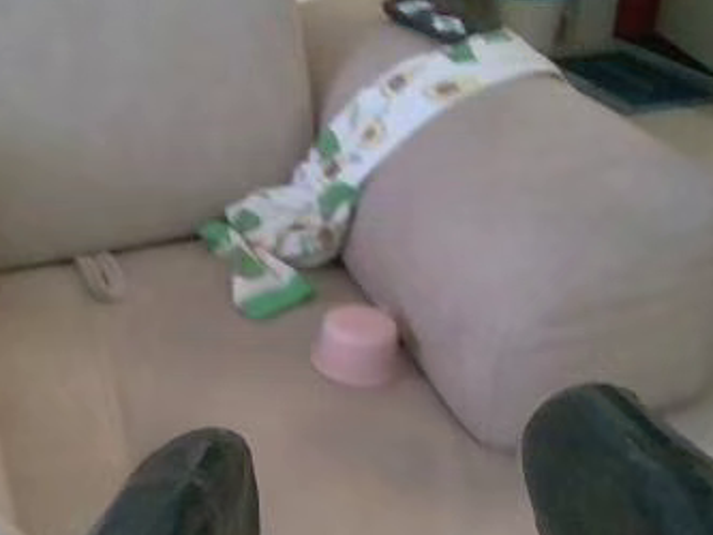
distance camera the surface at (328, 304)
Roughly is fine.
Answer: 86 cm
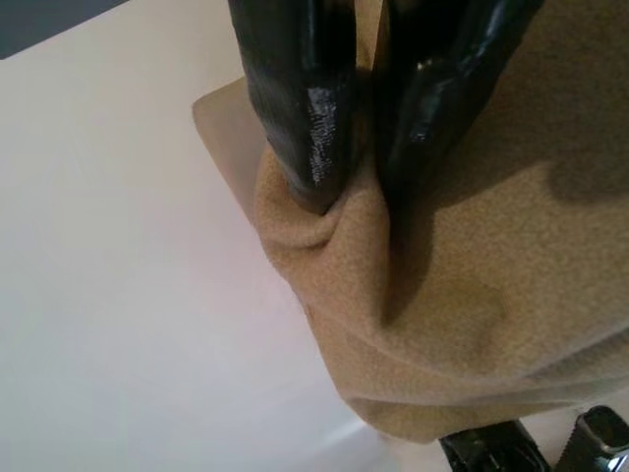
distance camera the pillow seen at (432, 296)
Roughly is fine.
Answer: 8 cm
